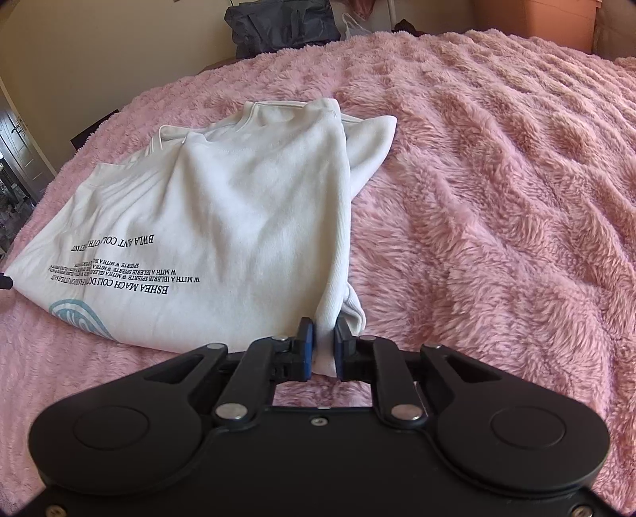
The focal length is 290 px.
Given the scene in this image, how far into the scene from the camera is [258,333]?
0.152 metres

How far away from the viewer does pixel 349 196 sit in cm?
20.4

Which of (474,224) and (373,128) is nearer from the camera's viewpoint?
(474,224)

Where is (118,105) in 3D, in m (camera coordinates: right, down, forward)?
(-1.429, -1.071, 1.544)

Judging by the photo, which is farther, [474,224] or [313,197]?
[313,197]

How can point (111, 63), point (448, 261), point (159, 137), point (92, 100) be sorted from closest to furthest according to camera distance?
point (448, 261), point (159, 137), point (111, 63), point (92, 100)

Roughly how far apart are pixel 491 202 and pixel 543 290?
0.081 metres

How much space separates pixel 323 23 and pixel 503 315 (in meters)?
1.454

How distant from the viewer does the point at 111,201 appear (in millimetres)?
291

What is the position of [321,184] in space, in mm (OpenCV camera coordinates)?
(2, -53, 212)

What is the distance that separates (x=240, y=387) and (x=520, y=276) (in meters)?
0.168

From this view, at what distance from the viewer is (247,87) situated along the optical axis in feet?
1.520

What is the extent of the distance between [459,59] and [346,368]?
1.720 feet

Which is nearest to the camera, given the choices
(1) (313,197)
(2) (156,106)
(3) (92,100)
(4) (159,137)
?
(1) (313,197)

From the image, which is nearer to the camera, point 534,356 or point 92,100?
point 534,356

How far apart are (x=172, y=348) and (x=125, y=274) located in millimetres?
88

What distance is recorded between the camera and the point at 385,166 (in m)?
0.248

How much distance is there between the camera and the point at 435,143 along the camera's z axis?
25.2 cm

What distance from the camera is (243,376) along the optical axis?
0.231ft

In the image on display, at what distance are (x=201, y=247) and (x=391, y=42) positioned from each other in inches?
24.42

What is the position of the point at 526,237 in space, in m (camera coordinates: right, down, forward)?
(0.143, -0.013, 0.167)

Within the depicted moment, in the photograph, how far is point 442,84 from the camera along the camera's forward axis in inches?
12.21

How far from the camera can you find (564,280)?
14.3 centimetres
